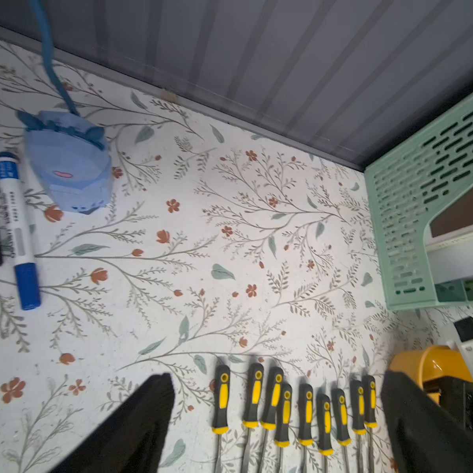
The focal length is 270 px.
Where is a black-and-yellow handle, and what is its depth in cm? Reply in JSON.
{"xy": [220, 427], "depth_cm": 27.6}
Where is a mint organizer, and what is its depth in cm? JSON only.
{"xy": [422, 176], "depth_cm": 41.5}
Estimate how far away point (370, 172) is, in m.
0.51
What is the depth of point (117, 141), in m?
0.32
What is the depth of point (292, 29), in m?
0.31
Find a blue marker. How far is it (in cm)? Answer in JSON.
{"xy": [7, 161], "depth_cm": 24.6}
